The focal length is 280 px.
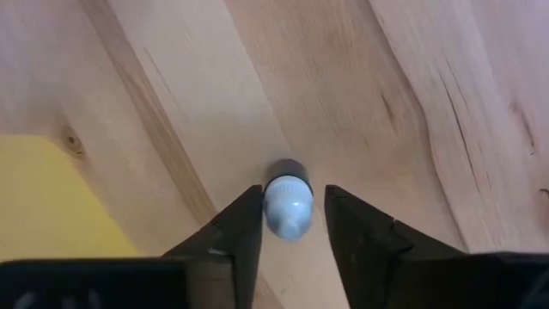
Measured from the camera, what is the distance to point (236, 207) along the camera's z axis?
8.3 centimetres

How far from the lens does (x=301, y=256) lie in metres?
0.14

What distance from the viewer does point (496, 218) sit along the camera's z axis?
125 mm

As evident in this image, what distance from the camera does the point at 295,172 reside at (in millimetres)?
126

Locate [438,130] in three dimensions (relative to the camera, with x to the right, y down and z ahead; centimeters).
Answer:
(7.0, -1.0, 11.9)

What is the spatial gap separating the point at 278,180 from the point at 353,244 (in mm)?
36

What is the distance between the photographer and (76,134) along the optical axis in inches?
5.07

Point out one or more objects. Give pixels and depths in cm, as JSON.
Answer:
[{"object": "tiny white-capped food coloring bottle", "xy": [287, 206], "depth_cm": 9.3}]

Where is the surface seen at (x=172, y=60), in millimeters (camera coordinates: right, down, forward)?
(-44, -40, 120)

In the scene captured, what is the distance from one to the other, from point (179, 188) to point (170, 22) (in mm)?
72

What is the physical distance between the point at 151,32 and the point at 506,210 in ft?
0.57

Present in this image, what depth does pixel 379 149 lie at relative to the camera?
0.12m

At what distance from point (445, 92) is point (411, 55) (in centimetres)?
2.1

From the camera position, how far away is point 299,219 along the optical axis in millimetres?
93

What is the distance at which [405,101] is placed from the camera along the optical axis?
0.12 meters
